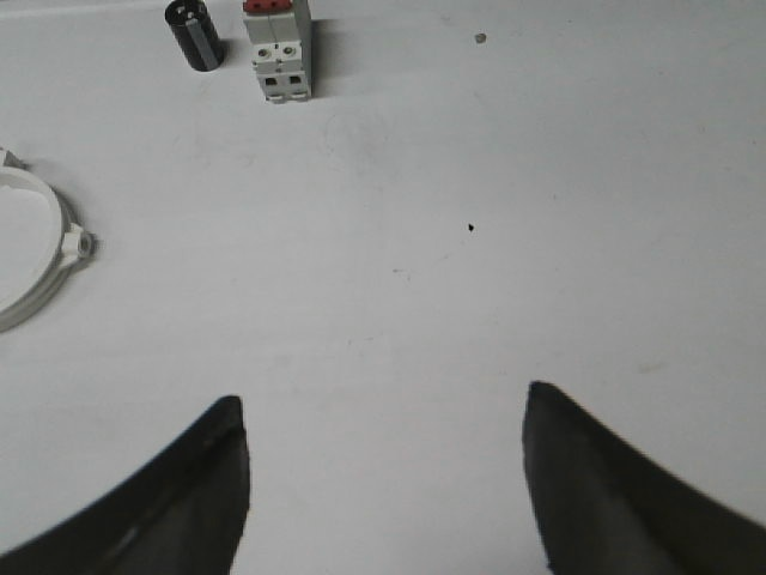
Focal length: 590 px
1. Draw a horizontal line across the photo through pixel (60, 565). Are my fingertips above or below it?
Above
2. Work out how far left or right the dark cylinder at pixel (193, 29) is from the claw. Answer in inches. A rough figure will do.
6 inches to the left
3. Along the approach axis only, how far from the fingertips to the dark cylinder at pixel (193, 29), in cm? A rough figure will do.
37 centimetres
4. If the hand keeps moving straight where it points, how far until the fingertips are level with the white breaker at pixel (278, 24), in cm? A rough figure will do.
34 centimetres
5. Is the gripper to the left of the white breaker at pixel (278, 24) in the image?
Nope
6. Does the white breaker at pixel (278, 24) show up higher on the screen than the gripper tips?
Yep
